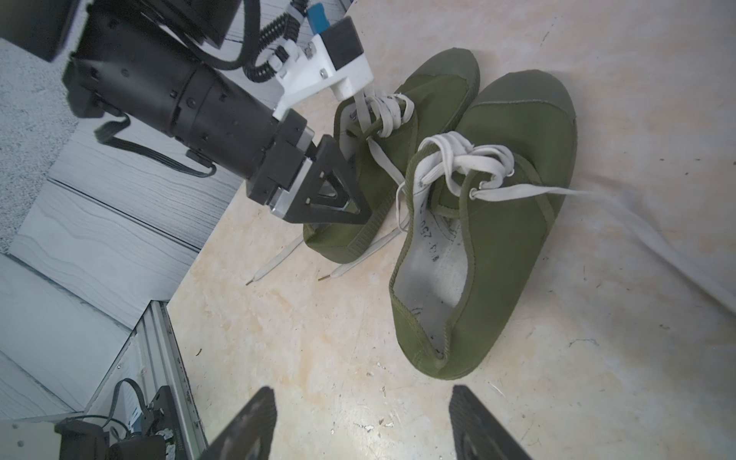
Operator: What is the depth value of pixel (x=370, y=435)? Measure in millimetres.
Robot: 235
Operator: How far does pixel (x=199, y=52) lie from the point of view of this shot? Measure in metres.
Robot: 0.153
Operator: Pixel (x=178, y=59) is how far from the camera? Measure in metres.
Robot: 0.152
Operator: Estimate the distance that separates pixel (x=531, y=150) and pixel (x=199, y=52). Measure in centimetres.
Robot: 23.4
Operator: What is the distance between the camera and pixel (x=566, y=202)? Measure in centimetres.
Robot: 21.1
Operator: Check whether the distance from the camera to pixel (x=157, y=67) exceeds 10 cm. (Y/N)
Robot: Y
